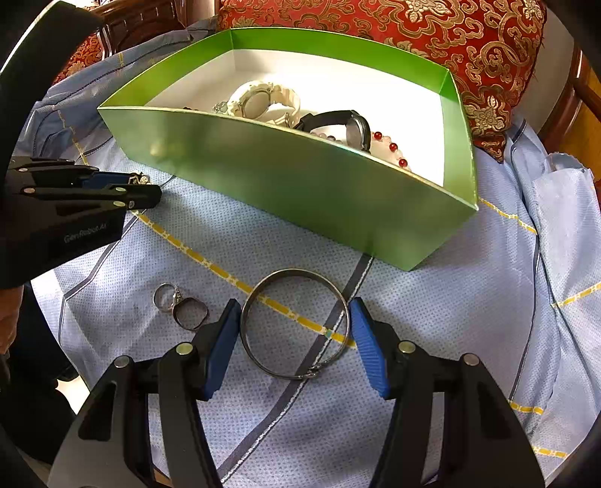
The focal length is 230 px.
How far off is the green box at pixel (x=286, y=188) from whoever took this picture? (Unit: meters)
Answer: 0.117 meters
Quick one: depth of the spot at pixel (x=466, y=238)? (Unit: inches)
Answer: 5.6 inches
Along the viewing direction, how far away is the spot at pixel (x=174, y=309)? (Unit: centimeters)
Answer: 12.0 centimeters
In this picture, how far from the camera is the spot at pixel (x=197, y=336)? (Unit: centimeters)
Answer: 8.4 centimeters
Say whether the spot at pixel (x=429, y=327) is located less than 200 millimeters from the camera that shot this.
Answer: yes
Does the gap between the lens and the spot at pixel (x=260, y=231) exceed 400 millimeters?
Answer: no
